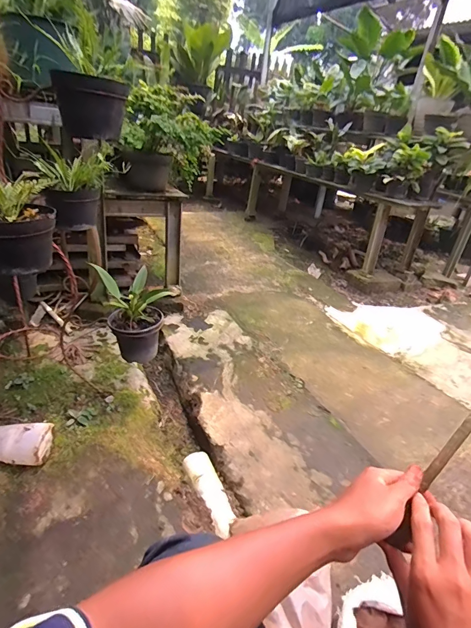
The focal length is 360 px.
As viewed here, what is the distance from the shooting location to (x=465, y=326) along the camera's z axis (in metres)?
1.984

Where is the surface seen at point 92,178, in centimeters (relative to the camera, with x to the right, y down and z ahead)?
(-45.6, -43.2, 113.9)

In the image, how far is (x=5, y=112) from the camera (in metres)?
1.286

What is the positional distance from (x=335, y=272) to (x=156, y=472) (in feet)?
6.891

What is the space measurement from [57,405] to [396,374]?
1.328 m

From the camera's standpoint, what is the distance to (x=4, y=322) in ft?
4.649

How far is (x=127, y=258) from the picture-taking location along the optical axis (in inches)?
75.86

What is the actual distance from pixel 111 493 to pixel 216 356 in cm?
70.2

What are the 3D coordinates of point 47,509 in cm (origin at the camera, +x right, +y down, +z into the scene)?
(-46.7, 48.6, 89.1)

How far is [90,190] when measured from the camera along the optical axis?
1156 millimetres

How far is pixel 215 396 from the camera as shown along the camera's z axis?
131.9 cm

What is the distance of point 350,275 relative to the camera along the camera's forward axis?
244.8cm

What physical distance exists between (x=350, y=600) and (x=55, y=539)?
66.2 cm

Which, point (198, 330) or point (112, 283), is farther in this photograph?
point (198, 330)

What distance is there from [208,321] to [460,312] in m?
1.553

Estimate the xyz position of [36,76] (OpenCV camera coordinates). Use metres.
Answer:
(-0.646, -0.773, 1.164)

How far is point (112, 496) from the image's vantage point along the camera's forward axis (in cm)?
92.8

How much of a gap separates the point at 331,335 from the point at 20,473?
1.379m

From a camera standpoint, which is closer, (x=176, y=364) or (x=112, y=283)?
(x=112, y=283)

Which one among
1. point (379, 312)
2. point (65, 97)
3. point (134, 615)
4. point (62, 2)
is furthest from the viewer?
point (379, 312)

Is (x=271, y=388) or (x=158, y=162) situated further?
(x=158, y=162)

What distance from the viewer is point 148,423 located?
1154 millimetres

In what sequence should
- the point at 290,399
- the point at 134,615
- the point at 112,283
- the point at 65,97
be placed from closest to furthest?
the point at 134,615 → the point at 65,97 → the point at 112,283 → the point at 290,399
